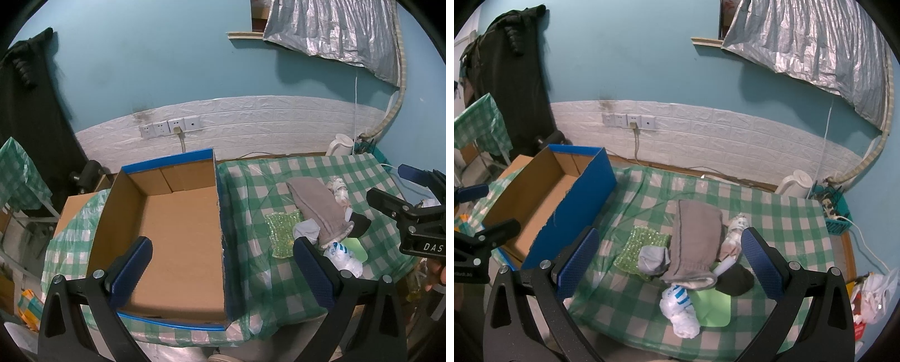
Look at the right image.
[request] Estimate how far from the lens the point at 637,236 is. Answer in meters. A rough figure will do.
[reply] 0.33 meters
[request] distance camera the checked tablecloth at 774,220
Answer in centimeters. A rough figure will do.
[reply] 37 centimeters
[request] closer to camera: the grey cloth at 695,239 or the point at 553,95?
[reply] the grey cloth at 695,239
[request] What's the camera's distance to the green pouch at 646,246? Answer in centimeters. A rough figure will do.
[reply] 29 centimeters
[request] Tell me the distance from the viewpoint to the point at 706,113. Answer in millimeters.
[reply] 752 millimeters
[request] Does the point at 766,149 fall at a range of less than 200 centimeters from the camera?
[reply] yes
